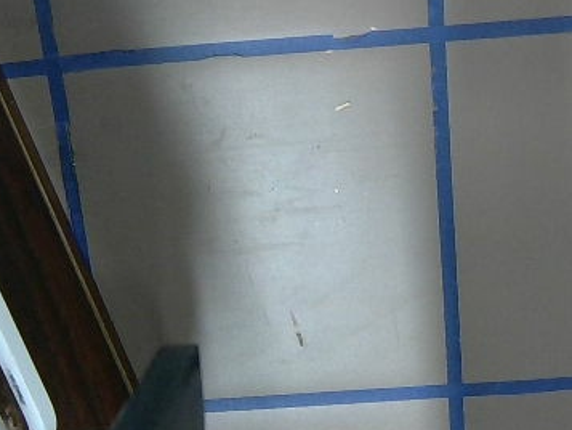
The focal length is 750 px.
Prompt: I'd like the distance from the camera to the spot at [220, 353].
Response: 0.510 m

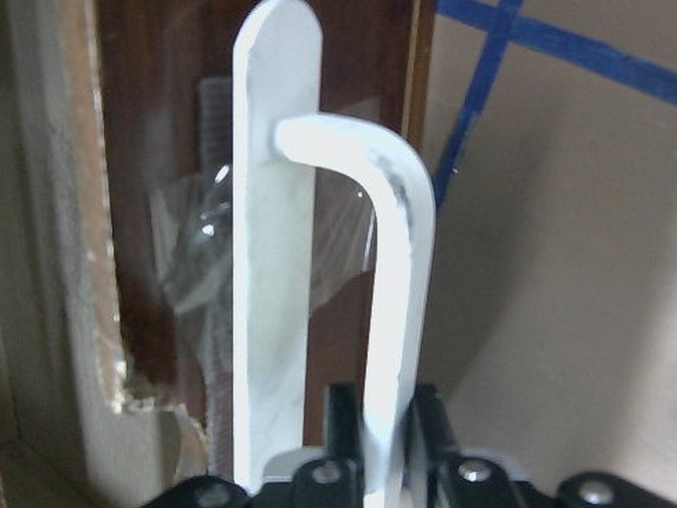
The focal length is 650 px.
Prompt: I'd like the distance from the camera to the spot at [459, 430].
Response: 0.321 m

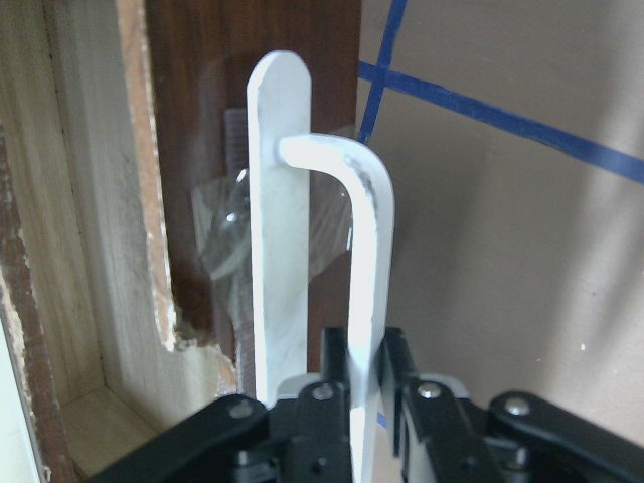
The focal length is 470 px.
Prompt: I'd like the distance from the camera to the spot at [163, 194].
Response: 0.114 m

